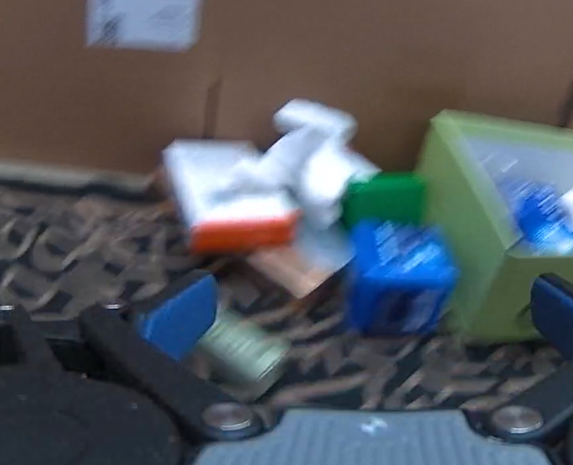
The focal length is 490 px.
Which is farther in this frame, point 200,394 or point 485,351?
point 485,351

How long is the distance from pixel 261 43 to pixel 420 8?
0.122m

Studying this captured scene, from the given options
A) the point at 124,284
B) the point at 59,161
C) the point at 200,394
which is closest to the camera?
the point at 200,394

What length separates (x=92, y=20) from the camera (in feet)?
1.003

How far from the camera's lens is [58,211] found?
34.0 centimetres

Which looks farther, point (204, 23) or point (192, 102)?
point (192, 102)

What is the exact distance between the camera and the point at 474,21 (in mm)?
340

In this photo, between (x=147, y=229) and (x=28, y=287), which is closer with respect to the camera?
(x=28, y=287)

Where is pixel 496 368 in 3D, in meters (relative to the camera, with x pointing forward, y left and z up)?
(0.287, -0.130, -0.091)

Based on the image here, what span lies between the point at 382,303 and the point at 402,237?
0.047 meters

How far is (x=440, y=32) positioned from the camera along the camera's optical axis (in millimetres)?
344

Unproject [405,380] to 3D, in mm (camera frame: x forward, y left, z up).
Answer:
(276, -67, -89)

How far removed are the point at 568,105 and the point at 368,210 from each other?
0.814 ft

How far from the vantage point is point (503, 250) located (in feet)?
0.853

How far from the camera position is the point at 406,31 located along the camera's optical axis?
13.39 inches

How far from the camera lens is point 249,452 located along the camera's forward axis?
0.059 m

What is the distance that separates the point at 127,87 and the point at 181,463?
331 mm

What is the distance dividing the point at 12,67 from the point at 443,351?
365 millimetres

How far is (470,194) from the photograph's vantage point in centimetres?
30.0

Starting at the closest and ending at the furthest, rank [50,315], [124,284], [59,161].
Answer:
[50,315] < [124,284] < [59,161]

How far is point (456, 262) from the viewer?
0.319 m

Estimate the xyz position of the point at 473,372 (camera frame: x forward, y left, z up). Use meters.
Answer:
(0.284, -0.112, -0.091)

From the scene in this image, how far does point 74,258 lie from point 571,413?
0.308 metres
